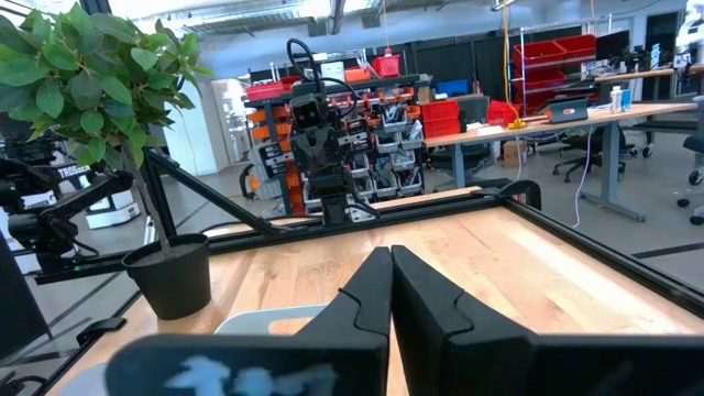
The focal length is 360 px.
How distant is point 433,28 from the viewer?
147.25 inches

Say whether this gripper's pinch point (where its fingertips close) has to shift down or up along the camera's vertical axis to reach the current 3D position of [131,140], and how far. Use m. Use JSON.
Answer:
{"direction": "up", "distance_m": 0.084}

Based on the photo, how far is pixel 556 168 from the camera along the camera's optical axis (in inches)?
110.61

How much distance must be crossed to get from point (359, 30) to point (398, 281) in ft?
13.742

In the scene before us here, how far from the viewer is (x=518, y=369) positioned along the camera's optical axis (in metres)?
0.037

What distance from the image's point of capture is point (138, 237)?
2.967 metres

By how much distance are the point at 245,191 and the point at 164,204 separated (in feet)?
8.570

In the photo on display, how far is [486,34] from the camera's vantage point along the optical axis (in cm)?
343.0

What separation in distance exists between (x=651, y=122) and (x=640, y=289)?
2702 millimetres

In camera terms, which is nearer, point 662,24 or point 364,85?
point 364,85

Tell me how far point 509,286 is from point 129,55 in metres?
0.503

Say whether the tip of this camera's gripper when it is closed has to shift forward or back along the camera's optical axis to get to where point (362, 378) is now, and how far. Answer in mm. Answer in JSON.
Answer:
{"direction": "back", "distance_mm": 73}

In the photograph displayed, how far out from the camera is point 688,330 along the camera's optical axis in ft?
1.067

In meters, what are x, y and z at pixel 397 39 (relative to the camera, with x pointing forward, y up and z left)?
(3.802, 1.703, -0.448)

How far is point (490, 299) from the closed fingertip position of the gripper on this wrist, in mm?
351

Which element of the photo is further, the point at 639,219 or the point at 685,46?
the point at 685,46

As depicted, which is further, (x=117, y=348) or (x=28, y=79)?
(x=117, y=348)

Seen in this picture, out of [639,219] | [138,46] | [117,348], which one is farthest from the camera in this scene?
[639,219]

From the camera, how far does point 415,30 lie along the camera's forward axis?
3764 mm

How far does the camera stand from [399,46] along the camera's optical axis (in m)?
3.626

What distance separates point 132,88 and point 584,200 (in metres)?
2.601

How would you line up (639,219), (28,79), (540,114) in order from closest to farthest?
(28,79), (639,219), (540,114)

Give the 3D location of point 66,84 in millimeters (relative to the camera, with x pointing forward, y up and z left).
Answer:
(345, 112, 281)

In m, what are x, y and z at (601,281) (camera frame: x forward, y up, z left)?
(0.416, -0.096, -0.287)

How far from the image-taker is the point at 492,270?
1.565 feet

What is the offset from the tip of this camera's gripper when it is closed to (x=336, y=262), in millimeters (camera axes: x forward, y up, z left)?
(463, -82, 41)

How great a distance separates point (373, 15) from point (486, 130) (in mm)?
2431
